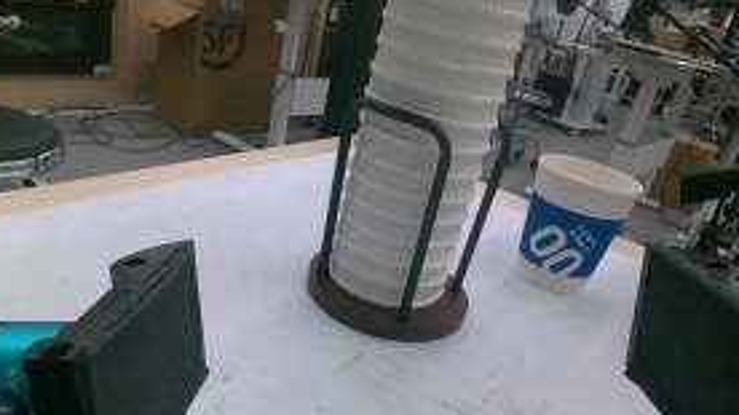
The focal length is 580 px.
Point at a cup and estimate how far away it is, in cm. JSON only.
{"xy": [582, 199], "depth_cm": 41.4}
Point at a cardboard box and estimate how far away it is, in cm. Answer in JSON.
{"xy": [220, 38], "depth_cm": 241.0}
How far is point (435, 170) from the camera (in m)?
0.31
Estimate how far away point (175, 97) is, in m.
2.52
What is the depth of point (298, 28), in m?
2.12
